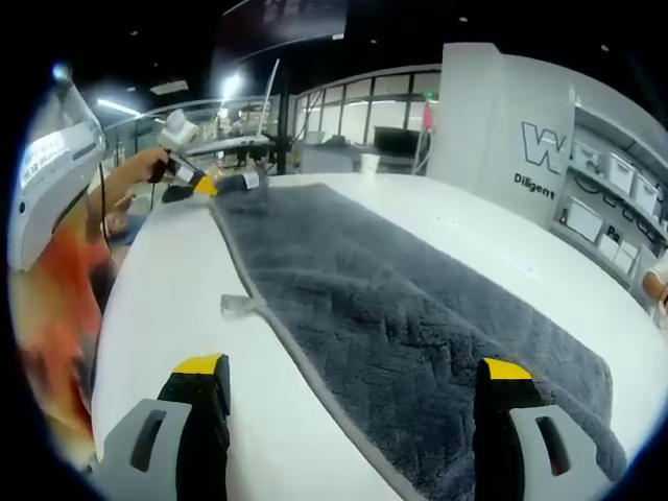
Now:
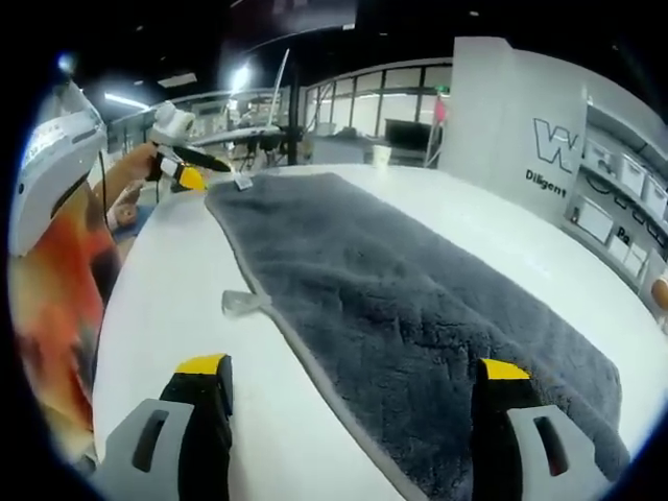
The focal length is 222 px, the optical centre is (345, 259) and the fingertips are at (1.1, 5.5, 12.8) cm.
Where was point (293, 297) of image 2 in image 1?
[287, 300]
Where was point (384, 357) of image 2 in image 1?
[370, 355]
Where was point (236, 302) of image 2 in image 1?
[233, 304]
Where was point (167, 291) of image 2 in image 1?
[168, 295]
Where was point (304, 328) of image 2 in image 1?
[297, 329]
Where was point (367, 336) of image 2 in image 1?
[354, 335]
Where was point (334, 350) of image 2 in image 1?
[323, 347]
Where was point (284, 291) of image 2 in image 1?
[279, 295]
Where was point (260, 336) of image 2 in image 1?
[255, 337]
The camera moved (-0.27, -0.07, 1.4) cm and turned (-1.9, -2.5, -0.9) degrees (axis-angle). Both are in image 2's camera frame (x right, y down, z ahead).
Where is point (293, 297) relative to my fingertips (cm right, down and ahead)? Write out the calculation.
In image 1: (287, 300)
Lens distortion: small
Without the rotation = (287, 300) rotated by (1.9, 2.5, 0.9) degrees = (297, 291)
Parallax in y = 291 - 297 = -6 px, too small to triangulate
Depth by eye: about 17.6 cm
Right of the camera: about -4.2 cm
Down from the camera: about 3.2 cm
From the fingertips = (right, down, depth) - fingertips = (-4.2, 3.2, 17.6) - (1.1, 5.5, 12.8) = (-5.3, -2.3, 4.8) cm
Would closing now pinch that exact spot? no
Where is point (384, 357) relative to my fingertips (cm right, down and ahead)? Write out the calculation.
In image 1: (370, 355)
Lens distortion: small
Without the rotation = (370, 355) rotated by (1.9, 2.5, 0.9) degrees = (378, 347)
Parallax in y = 347 - 357 = -10 px
Pixels from centre = 347 - 259 = 88 px
Depth = (focal length * move down - pixels from centre * move ahead) / parallax = (222 * (-0.07) - 88 * 1.4) / (-10) = (-15.54 - 123.2) / (-10) = -138.74 / (-10) = 13.9 cm
Right of the camera: about 2.7 cm
Down from the camera: about 6.6 cm
From the fingertips = (right, down, depth) - fingertips = (2.7, 6.6, 13.9) - (1.1, 5.5, 12.8) = (1.6, 1.1, 1.1) cm
Would closing now pinch that exact spot? maybe
